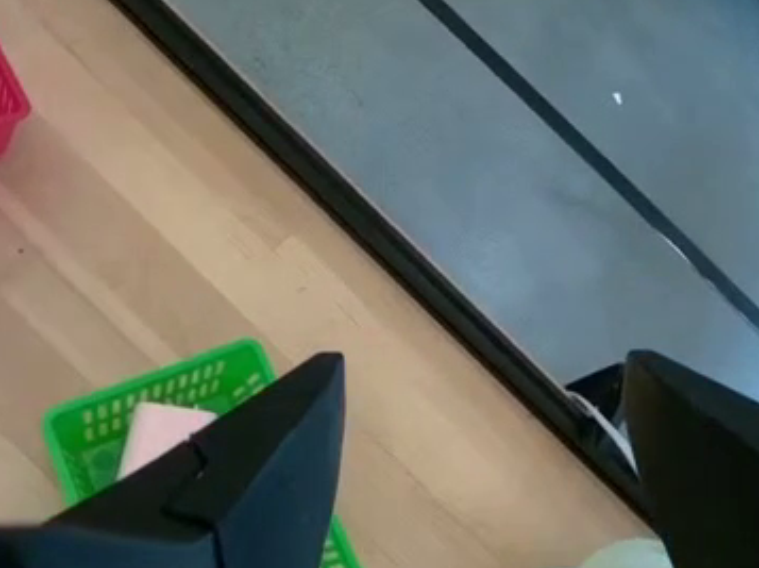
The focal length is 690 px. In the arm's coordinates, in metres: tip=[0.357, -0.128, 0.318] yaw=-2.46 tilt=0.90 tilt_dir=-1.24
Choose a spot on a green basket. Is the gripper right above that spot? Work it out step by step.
Green basket: pixel (207, 383)
Where the gripper would land: (207, 544)
Offset right in the image ≈ -0.017 m
Offset up in the image ≈ 0.078 m
Image right, in the arm's axes = (cos(yaw), sin(yaw)) = (cos(-2.46), sin(-2.46)) = (-0.777, -0.630)
Image up, in the arm's axes = (-sin(yaw), cos(yaw)) = (0.630, -0.777)
Move = offset right × image right + offset up × image up = -0.017 × (-0.777, -0.630) + 0.078 × (0.630, -0.777) = (0.062, -0.050) m
Goal = tip + move = (0.357, -0.128) + (0.062, -0.050) = (0.419, -0.178) m
Distance to move = √(0.062² + (-0.050)²) = 0.080 m
Lined up (within 0.02 m)? 0.080 ≥ 0.02, so no
